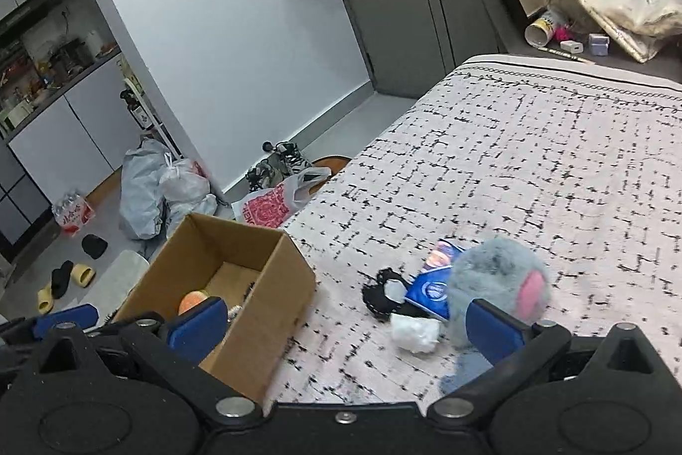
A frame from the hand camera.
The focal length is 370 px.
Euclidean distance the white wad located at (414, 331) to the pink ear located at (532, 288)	10.6 cm
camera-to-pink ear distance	27.2 cm
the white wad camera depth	30.2 cm
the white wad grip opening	4.3 cm
